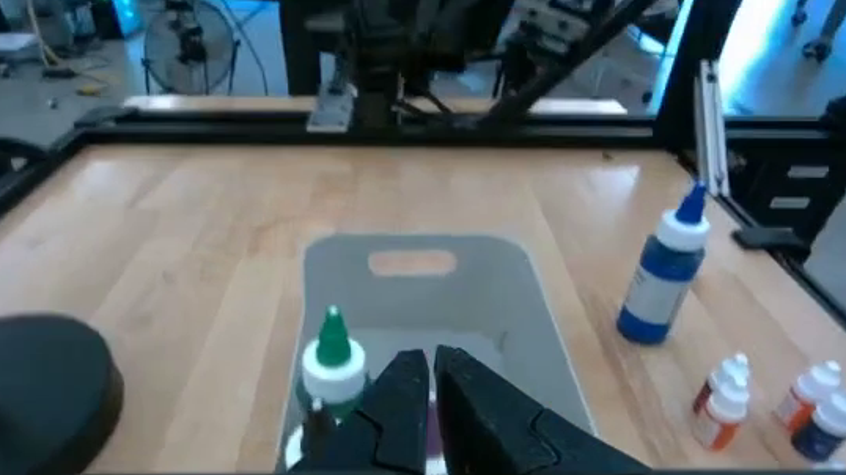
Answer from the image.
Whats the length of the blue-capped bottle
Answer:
112 mm
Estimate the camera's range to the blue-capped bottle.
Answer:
308 mm
